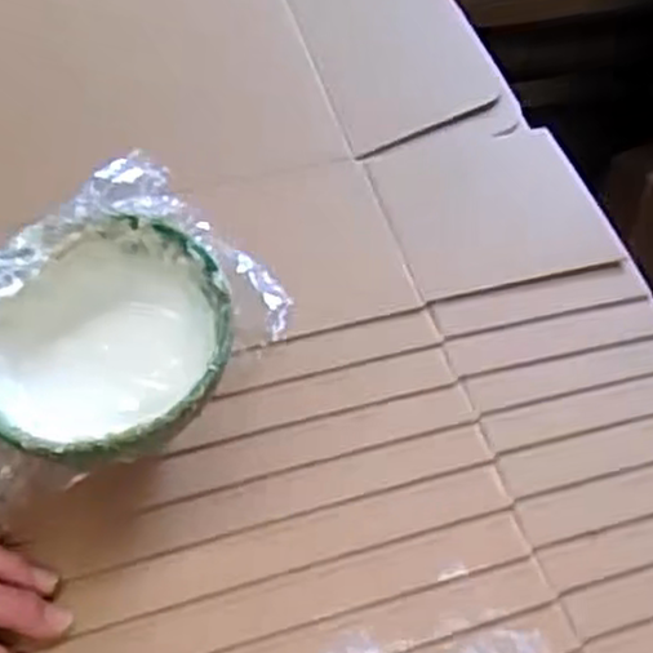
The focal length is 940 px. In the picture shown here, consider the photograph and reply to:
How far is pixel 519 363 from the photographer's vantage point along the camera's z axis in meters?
0.532

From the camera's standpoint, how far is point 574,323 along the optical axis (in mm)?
548

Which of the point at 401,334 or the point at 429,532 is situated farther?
the point at 401,334

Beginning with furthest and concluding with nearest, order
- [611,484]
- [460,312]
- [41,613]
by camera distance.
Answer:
[460,312] > [611,484] > [41,613]

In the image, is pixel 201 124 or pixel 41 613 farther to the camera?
pixel 201 124

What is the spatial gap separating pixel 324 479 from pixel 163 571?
0.091 meters

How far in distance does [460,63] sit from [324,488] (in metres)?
0.597

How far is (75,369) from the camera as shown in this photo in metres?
0.488

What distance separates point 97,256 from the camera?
493mm

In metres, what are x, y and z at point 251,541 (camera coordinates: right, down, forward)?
(-0.037, 0.106, 0.472)

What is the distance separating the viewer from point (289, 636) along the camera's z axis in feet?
1.463

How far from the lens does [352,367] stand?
20.64 inches

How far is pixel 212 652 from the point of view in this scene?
0.443 metres

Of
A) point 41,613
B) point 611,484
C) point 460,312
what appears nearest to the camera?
point 41,613

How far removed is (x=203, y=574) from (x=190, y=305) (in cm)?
13.6

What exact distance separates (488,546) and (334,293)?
0.268m

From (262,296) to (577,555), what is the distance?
8.64 inches

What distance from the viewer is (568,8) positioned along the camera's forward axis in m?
1.248

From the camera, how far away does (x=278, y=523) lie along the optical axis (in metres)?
0.477

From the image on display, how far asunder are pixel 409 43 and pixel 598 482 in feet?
1.928

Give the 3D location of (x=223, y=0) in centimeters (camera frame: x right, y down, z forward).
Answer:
(-9.5, -30.3, 86.5)

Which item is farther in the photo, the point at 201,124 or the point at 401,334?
the point at 201,124

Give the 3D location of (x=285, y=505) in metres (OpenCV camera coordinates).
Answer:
(-0.020, 0.091, 0.483)
